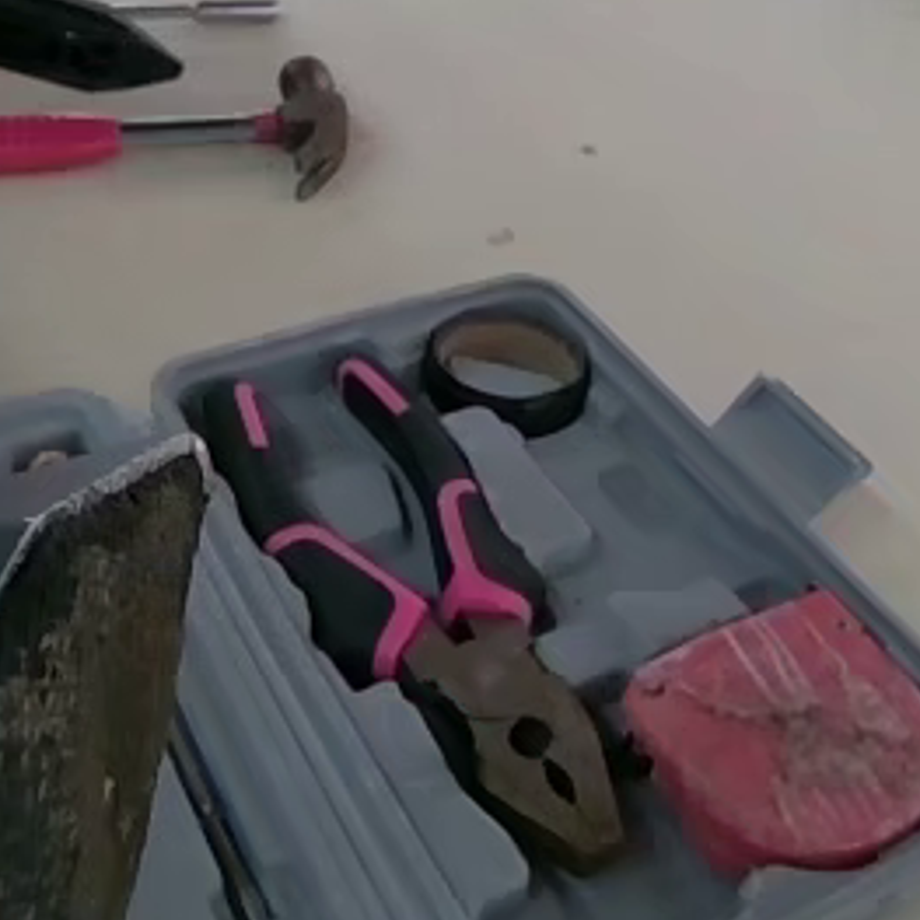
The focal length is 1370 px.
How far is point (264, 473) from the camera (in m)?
0.31
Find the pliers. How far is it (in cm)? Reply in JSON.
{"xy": [522, 743], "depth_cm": 26.3}
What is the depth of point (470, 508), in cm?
30.4
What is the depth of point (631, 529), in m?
0.31
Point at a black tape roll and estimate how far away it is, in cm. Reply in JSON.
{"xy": [491, 334], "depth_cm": 36.1}
